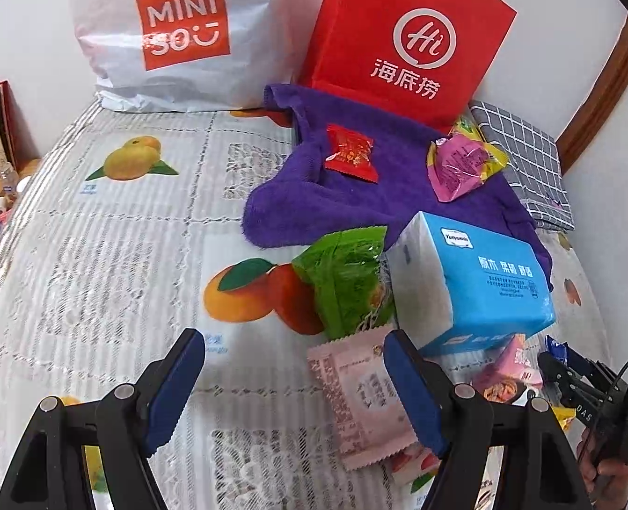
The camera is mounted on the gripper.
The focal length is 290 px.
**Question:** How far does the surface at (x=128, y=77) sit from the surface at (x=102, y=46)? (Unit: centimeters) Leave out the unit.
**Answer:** 5.3

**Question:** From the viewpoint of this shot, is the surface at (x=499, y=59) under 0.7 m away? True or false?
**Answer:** true

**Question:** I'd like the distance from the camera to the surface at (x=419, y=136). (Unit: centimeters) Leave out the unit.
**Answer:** 36.1

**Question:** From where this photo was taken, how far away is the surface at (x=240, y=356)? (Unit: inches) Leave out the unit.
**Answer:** 6.2

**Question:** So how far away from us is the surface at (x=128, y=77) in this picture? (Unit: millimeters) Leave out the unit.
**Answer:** 213

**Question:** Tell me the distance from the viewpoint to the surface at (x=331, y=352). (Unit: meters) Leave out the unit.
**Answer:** 0.162

